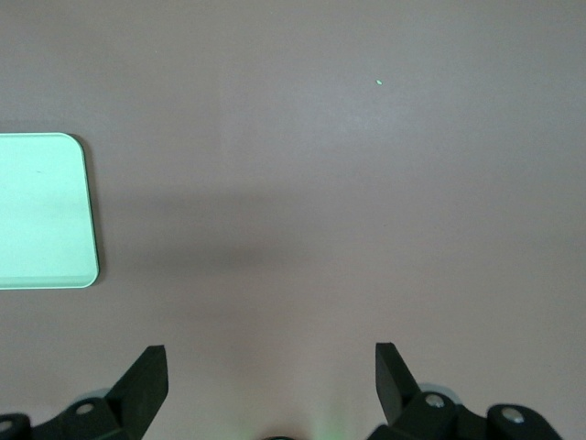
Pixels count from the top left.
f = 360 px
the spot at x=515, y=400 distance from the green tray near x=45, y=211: 931 mm
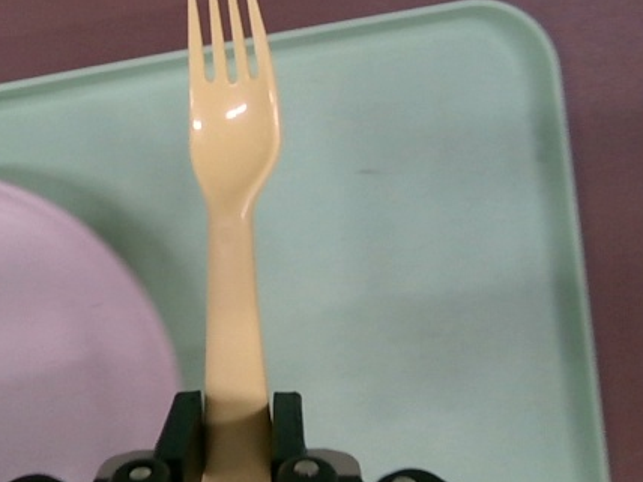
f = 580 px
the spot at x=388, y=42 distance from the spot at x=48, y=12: 143 mm
